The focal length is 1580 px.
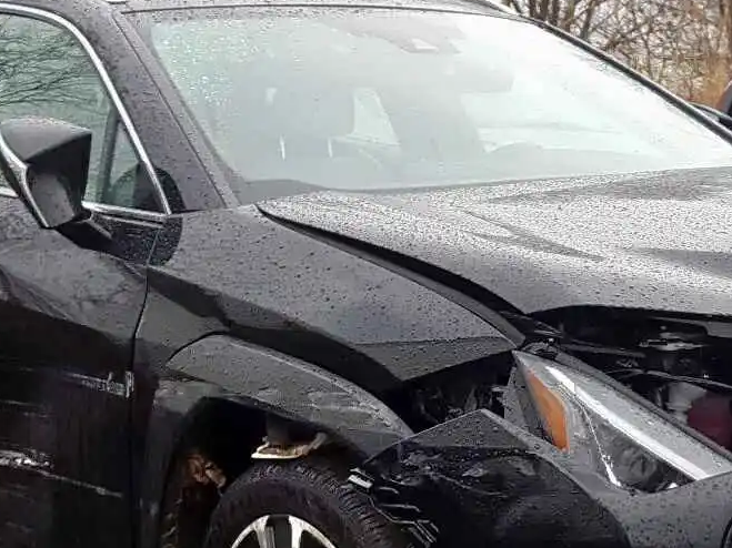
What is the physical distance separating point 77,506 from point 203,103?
2.81 feet

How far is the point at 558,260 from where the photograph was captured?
2.46 meters

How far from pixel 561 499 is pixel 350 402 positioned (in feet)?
1.57

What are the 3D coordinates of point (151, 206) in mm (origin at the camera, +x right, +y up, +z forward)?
(-411, 127, 3140)

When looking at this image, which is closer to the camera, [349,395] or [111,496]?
[349,395]

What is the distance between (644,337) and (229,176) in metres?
1.05

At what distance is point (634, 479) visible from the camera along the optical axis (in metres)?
2.21

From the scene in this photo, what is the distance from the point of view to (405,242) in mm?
2634

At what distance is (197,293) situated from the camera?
2.93 meters

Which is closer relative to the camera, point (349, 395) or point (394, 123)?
point (349, 395)

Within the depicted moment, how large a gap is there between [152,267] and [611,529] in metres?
1.21

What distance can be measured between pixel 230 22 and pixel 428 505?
1.60m

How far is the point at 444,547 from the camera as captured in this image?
2.39 meters

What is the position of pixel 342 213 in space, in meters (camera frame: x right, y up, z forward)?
(-0.04, 0.10, 2.82)

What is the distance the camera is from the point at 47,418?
329 cm

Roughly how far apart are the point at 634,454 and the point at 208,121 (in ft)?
4.48

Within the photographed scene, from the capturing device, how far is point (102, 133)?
3.36 m

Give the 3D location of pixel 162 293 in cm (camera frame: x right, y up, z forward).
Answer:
(-38, -4, 301)

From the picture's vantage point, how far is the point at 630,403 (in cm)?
228

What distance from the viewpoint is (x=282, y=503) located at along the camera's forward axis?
2.68m

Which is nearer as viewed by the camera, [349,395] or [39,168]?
[349,395]
